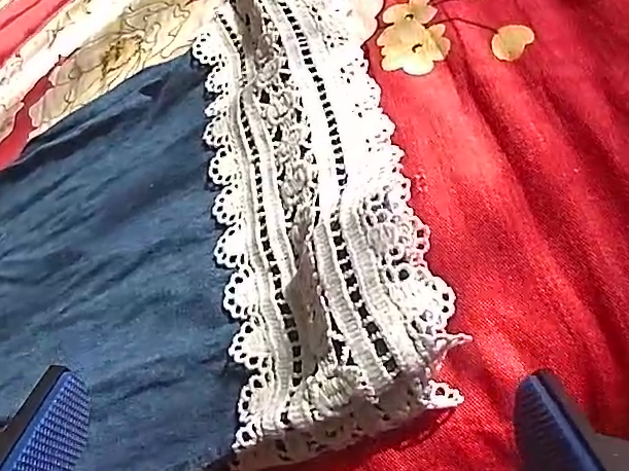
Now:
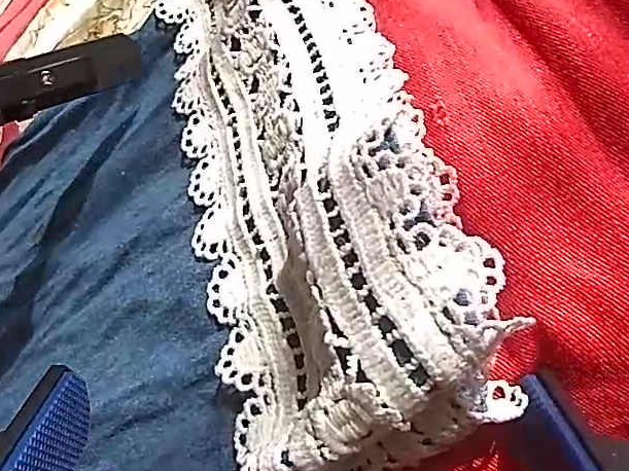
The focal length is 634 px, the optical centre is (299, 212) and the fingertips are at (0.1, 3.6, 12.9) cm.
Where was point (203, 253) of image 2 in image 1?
[223, 261]
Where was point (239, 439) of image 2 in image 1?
[242, 405]
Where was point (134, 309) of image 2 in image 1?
[156, 298]
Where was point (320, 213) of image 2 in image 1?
[331, 246]
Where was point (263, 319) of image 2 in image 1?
[270, 317]
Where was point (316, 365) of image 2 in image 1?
[313, 353]
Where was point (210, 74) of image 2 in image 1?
[239, 117]
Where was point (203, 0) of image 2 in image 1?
[235, 49]
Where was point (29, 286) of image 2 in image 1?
[48, 267]
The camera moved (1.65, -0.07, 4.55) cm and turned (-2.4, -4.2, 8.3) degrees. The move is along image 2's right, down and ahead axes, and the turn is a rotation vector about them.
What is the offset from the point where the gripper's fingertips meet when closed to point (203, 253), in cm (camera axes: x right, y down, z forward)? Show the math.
Same point in image 1: (223, 261)
Lens distortion: small
With the camera's turn undone = (223, 261) rotated by (2.4, 4.2, -8.3) degrees = (276, 241)
Disparity in x = 276 − 203 = 73 px
Pixels from centre = 276 − 299 = -23 px
Depth = (focal length × move right − pixels from centre × move ahead) / disparity = (634 × 1.65 − (-23) × 4.55) / 73 = (1046.1 − (-104.65)) / 73 = 1150.75 / 73 = 15.8 cm
Right of the camera = (x − centre x) × depth / focal length = (203 − 299) × 15.8 / 634 = -2.4 cm
Down from the camera = (y − centre y) × depth / focal length = (253 − 212) × 15.8 / 634 = 1.0 cm
Offset = (right, down, depth) − fingertips = (-2.4, 1.0, 15.8) − (0.1, 3.6, 12.9) = (-2.5, -2.6, 2.9) cm
Between the fingers? no
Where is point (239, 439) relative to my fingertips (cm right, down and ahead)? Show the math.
Same point in image 1: (242, 405)
Lens distortion: small
With the camera's turn undone = (242, 405) rotated by (2.4, 4.2, -8.3) degrees = (315, 379)
Disparity in x = 315 − 239 = 76 px
Pixels from centre = 315 − 299 = 16 px
Depth = (focal length × move right − pixels from centre × move ahead) / disparity = (634 × 1.65 − 16 × 4.55) / 76 = (1046.1 − 72.8) / 76 = 973.3 / 76 = 12.8 cm
Right of the camera ≈ -1.3 cm
Down from the camera ≈ 4.9 cm
Offset = (right, down, depth) − fingertips = (-1.3, 4.9, 12.8) − (0.1, 3.6, 12.9) = (-1.4, 1.3, -0.1) cm
Between the fingers? maybe
